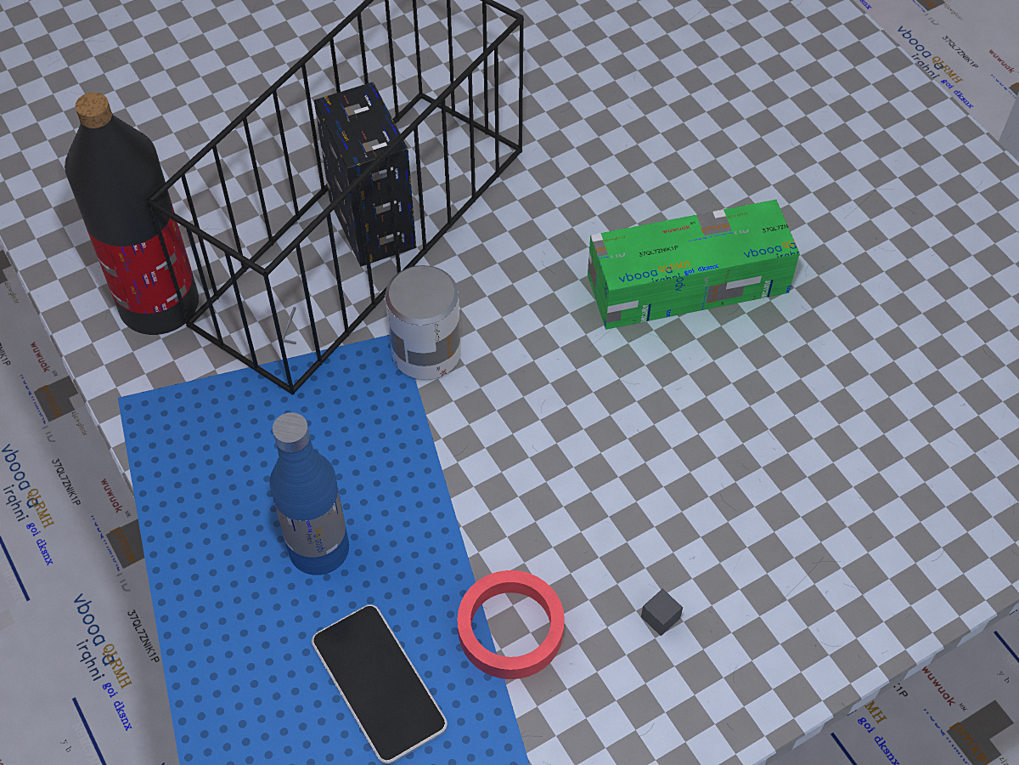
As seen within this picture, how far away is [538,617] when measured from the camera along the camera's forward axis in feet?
4.717

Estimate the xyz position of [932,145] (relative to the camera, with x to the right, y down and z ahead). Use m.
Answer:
(0.498, -0.278, 1.759)

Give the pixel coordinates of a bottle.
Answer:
[125, 221]

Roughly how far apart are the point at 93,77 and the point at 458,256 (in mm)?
524

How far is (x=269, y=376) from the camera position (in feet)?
5.170

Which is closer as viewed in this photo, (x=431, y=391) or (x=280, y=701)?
(x=280, y=701)

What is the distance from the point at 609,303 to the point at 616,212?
0.171m

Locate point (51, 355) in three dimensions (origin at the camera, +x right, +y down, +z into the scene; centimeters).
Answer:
(-73.9, -4.3, 241.5)

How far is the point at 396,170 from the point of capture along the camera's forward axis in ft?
5.105

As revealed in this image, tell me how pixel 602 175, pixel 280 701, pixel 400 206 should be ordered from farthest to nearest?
1. pixel 602 175
2. pixel 400 206
3. pixel 280 701

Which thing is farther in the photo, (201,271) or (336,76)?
(336,76)

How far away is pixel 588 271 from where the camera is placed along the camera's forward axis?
1649 mm

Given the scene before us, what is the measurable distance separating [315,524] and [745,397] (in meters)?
0.484

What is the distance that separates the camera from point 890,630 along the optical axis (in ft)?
4.694

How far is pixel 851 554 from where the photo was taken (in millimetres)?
1474

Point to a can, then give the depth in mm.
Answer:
[424, 321], 1491 mm

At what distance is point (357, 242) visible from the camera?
63.99 inches

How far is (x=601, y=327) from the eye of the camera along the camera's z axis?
161.9 centimetres

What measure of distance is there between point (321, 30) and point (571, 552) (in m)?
0.776
